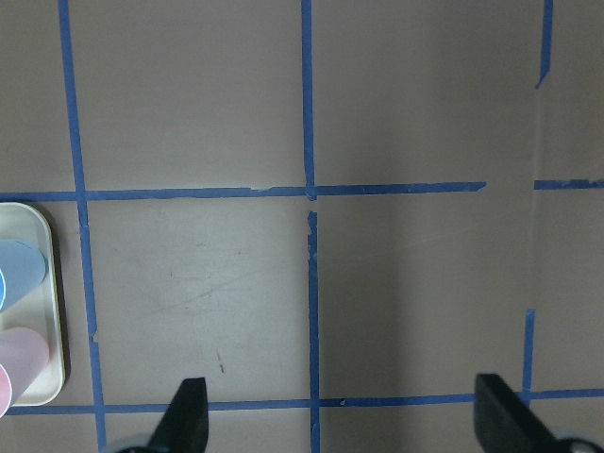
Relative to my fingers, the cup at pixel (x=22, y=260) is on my left.
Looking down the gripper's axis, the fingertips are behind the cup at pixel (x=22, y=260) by 10.7 in.
